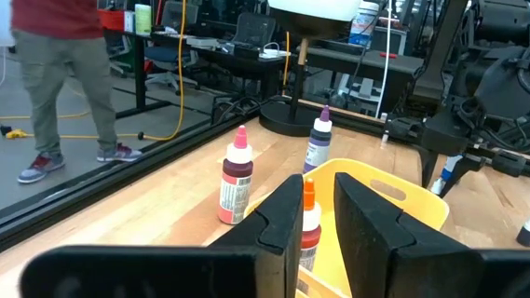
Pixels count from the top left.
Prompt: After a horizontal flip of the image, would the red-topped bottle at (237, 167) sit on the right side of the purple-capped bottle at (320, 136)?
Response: Yes.

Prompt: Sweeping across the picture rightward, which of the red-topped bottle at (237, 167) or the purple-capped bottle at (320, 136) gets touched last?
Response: The purple-capped bottle.

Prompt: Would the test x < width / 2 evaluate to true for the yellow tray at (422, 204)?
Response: No.

